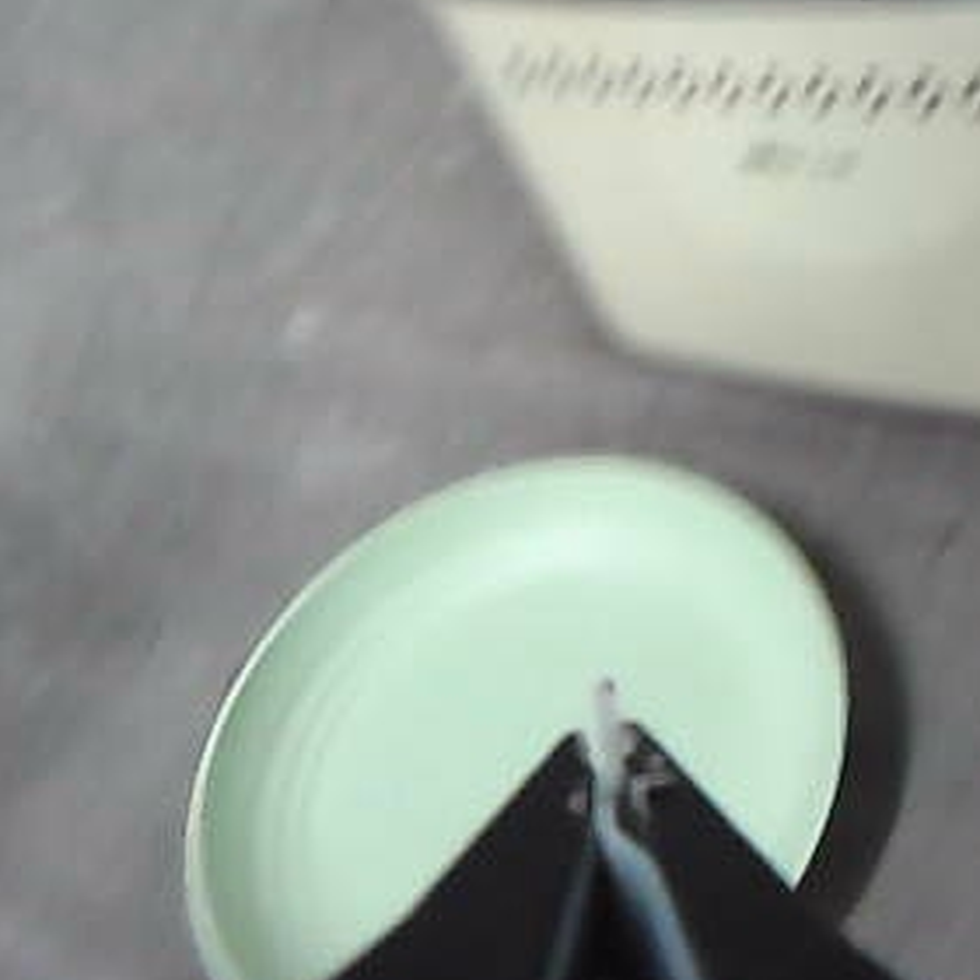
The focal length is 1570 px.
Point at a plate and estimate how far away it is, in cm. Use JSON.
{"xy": [397, 701], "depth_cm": 49.0}
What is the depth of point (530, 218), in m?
0.620
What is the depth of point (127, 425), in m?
0.628
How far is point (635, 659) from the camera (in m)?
0.467
